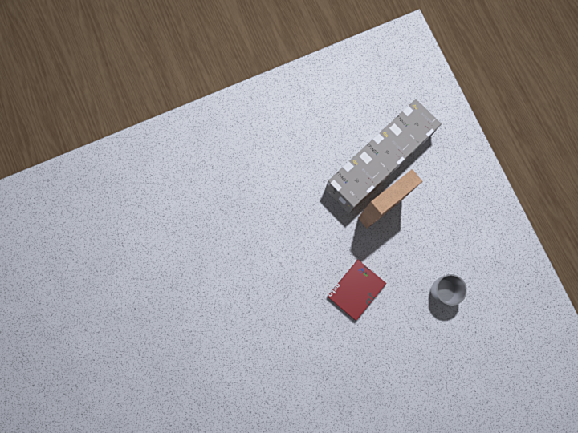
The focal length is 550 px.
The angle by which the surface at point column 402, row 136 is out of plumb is 90°.
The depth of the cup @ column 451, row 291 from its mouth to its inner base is 1.7 inches.
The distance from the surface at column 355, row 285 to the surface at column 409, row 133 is 10.6 inches.
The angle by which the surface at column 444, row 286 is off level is 0°.
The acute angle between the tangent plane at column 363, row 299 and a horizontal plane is 0°.
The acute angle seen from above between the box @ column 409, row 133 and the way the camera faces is 43°.
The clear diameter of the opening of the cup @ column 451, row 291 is 1.8 inches.
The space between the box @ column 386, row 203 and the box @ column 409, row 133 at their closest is 0.6 inches.
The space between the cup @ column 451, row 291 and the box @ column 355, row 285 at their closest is 2.9 inches.
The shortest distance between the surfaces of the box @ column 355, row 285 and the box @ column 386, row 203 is 2.2 inches.
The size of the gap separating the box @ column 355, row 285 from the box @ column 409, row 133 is 3.2 inches.
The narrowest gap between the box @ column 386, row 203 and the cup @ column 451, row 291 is 5.4 inches.
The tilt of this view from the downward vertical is 10°.
